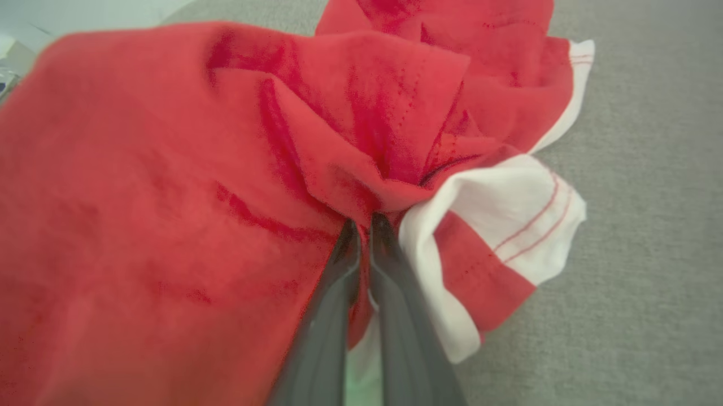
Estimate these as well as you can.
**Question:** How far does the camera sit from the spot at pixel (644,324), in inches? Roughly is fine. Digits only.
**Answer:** 4

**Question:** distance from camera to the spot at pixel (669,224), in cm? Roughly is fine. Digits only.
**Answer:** 10

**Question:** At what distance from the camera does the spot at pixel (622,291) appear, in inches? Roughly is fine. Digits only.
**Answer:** 4

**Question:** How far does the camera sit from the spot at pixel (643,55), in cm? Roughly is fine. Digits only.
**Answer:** 14

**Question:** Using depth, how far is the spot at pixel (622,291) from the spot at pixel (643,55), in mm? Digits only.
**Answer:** 130

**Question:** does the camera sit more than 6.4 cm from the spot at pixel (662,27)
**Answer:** yep

